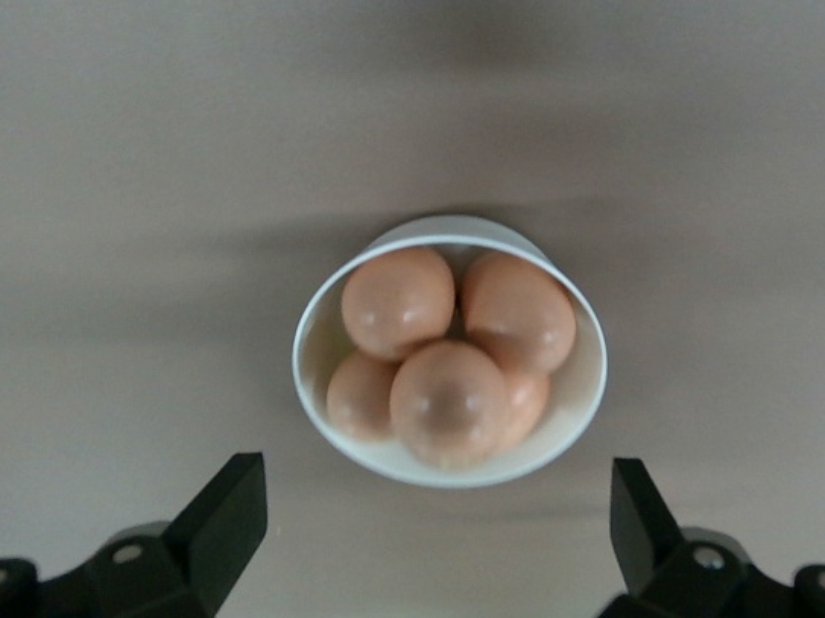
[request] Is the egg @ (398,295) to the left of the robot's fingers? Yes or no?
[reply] yes
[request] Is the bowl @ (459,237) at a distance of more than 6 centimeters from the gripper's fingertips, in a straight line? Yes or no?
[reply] yes
